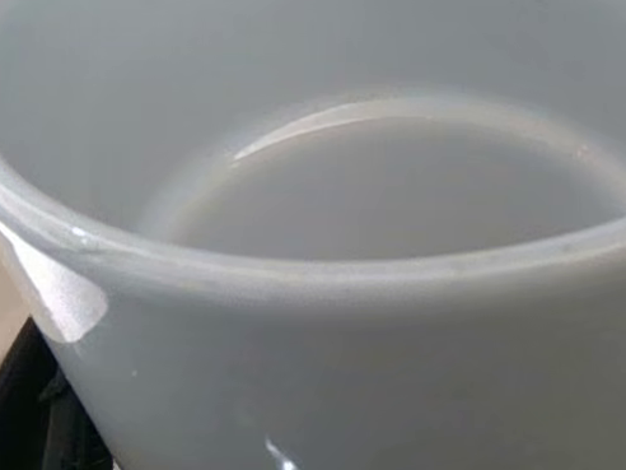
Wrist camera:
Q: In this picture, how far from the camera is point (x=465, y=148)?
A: Approx. 12.4 cm.
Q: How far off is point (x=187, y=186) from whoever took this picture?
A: Approx. 11.9 cm.
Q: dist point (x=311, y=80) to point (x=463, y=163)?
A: Approx. 2.6 cm.
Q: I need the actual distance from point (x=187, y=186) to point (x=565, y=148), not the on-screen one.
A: Approx. 5.5 cm.
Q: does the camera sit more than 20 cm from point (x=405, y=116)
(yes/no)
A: No.
